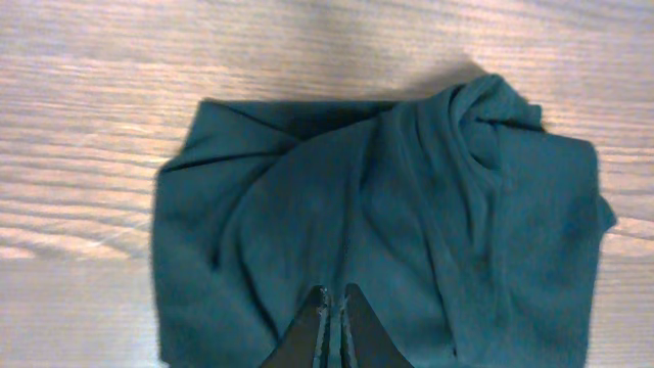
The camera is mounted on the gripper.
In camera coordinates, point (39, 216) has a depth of 22.5 cm.
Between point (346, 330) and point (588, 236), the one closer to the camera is point (346, 330).
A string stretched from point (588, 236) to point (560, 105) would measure 10.5 cm.
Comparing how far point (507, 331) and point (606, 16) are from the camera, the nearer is point (507, 331).
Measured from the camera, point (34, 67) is 23.5 cm away.
